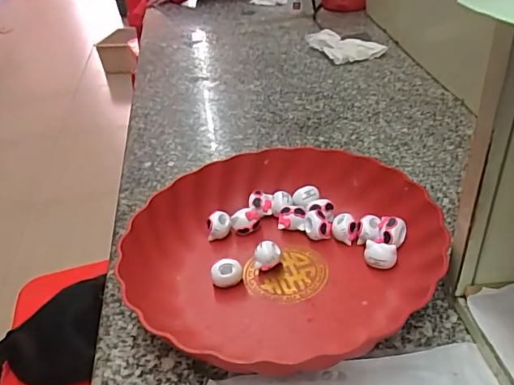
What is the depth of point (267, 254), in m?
0.38
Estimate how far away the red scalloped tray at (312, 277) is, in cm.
38.0
